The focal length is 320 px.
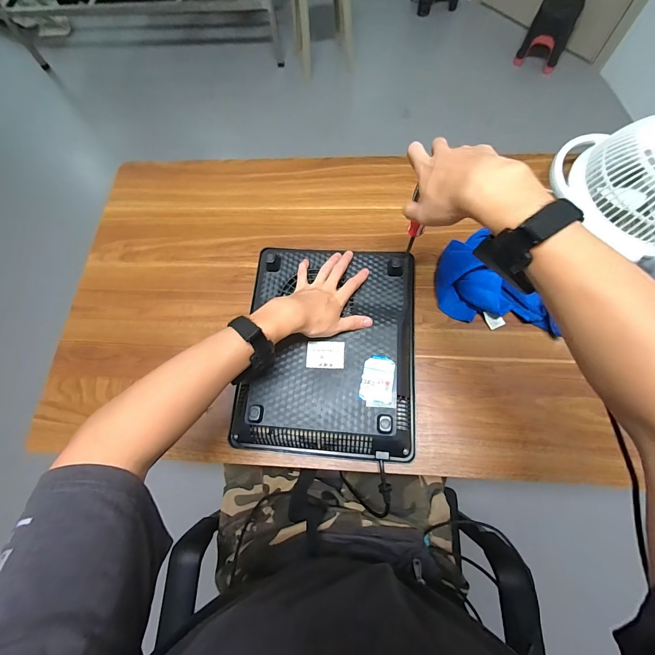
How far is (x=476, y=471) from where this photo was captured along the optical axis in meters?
0.457

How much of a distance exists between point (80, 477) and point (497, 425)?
0.493 meters

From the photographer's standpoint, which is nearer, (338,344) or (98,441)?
(98,441)

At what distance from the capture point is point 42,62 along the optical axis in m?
1.913

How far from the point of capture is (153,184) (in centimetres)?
67.1

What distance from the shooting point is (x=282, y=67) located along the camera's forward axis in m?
1.954

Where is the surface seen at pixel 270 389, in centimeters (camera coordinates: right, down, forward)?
(-8.2, 9.0, 46.9)

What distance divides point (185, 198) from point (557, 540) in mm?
919

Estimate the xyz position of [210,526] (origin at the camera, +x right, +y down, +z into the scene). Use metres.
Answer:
(-0.219, 0.372, 0.607)

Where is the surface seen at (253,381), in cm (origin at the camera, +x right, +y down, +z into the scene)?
(-10.9, 7.9, 47.3)

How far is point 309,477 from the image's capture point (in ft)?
2.110

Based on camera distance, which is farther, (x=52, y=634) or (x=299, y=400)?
(x=299, y=400)

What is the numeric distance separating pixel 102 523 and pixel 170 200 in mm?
593

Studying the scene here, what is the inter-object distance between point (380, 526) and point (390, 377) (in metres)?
0.302

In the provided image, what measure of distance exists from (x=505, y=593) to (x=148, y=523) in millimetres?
499

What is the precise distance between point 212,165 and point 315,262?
1.174 feet

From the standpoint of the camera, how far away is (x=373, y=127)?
2.136 metres

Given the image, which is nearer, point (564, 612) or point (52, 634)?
point (52, 634)

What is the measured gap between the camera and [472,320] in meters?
0.531

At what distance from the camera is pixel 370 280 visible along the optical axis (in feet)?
1.732

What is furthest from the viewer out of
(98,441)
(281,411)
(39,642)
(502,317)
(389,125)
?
(389,125)

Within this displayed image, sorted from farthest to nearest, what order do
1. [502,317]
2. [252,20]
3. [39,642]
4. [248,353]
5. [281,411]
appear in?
[252,20]
[502,317]
[281,411]
[248,353]
[39,642]

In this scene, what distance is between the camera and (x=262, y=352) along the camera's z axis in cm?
38.8
